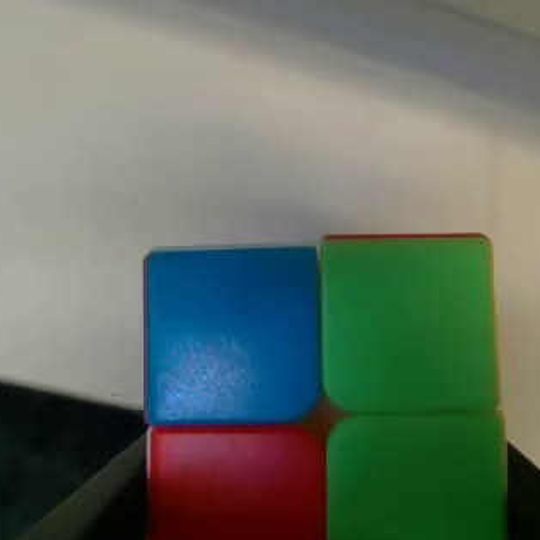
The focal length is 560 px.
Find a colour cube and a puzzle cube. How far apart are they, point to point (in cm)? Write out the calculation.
Colour cube: at (358, 318), depth ≈ 7.9 cm
Puzzle cube: at (416, 465), depth ≈ 7.6 cm
Gap across the image ≈ 2.1 cm
Depth gap = 7.9 - 7.6 = 0.3 cm
Total distance = sqrt(gap across the image^2 + depth gap^2) = sqrt(2.1^2 + 0.3^2) = 2.1 cm
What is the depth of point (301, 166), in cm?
21.7
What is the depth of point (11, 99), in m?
0.20
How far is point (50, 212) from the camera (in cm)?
18.6
